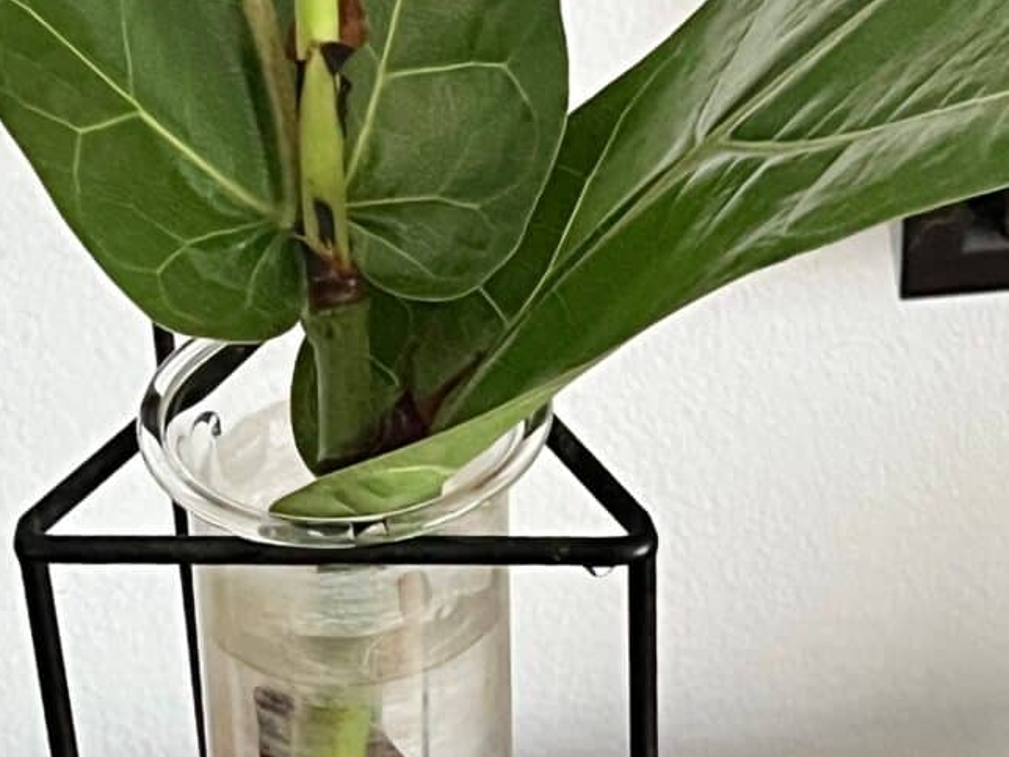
Range to the vase rim near (256, 521), in centimeters? A rough figure will do. Digits only. -> 36
What's the camera depth reading for the spot at pixel (452, 712), in centimeters? A rough figure will do. Digits only. -> 39
Depth reading at the metal rod near (337, 557), in centimeters? A rough figure will do. Digits only. -> 36
